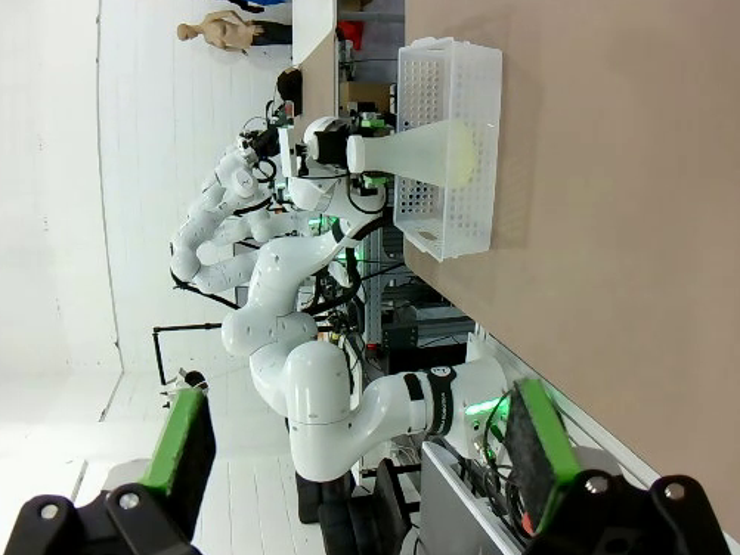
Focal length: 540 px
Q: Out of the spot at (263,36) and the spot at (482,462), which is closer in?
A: spot at (482,462)
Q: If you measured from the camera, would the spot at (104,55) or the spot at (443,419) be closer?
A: spot at (443,419)
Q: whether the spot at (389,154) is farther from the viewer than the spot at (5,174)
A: no
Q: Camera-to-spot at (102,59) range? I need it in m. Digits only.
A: 4.2
